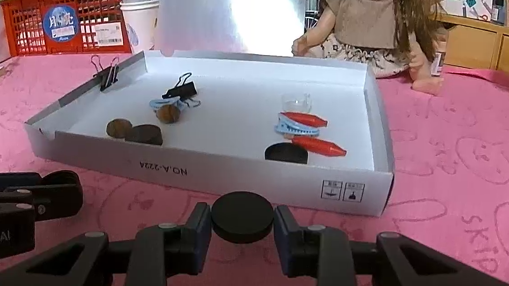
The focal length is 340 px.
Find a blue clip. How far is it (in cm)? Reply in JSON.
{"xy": [286, 127], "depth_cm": 29.0}
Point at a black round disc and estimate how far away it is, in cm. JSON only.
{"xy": [281, 151], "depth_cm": 26.4}
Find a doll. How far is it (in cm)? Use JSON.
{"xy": [377, 2], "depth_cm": 40.6}
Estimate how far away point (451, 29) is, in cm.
45.2
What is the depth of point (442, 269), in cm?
6.7
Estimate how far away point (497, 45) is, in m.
0.43
